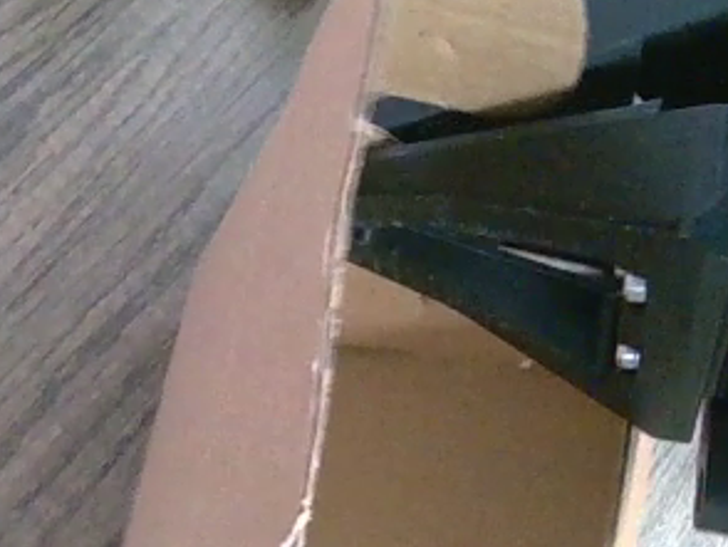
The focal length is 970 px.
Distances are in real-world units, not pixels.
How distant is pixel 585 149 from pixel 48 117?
0.538 feet

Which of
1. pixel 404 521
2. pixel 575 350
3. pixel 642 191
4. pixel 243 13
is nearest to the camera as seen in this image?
pixel 642 191

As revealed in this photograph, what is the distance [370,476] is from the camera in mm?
231

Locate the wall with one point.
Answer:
(221, 488)

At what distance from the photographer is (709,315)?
13.4 cm

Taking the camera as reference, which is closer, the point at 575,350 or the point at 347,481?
the point at 575,350

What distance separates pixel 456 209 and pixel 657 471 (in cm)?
19.3

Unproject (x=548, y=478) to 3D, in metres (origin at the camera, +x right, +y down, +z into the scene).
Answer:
(0.040, 0.046, 0.220)

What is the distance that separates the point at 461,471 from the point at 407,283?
0.068 metres

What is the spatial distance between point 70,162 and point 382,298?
94mm

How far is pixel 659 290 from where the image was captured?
13.6 cm

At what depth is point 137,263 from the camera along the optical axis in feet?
0.837

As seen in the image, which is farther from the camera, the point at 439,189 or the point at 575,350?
the point at 575,350

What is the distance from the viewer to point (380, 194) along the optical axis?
157mm

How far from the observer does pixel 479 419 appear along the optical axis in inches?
9.05

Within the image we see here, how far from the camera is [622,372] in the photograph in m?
0.165

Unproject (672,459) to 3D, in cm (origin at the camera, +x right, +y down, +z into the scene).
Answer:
(9.5, 5.9, 31.5)

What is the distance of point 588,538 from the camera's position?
0.699ft
